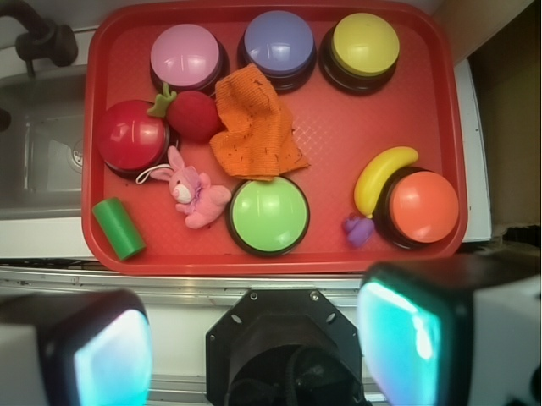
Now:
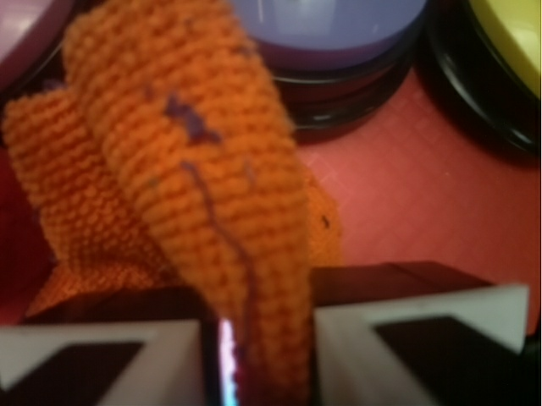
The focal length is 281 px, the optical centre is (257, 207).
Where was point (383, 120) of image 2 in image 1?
[308, 85]
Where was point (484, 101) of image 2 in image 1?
[336, 77]
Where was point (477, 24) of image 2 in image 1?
[331, 55]
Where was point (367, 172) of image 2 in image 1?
[303, 101]
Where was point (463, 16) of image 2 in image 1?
[328, 53]
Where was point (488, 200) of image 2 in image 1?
[342, 107]
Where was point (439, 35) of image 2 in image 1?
[322, 59]
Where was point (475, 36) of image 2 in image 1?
[331, 59]
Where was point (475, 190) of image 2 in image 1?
[337, 104]
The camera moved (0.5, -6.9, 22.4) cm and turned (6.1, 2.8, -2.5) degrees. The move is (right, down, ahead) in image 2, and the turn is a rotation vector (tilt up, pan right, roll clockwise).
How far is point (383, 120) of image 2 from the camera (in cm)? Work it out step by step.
In image 1: (308, 85)
Lens distortion: small
With the camera's turn undone = (308, 85) rotated by (-6.1, -2.8, 2.5) degrees = (297, 122)
Shift in x = 297 − 383 = -86 px
Pixels from centre = 297 − 257 = 40 px
Depth = (focal length × move right − pixels from centre × move ahead) / shift = (281 × 0.5 − 40 × 22.4) / (-86) = (140.5 − 896) / (-86) = -755.5 / (-86) = 8.8 cm
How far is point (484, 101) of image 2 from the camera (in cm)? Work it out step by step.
In image 1: (336, 77)
Lens distortion: too large to triangulate
Depth by eye ≈ 7.7 cm
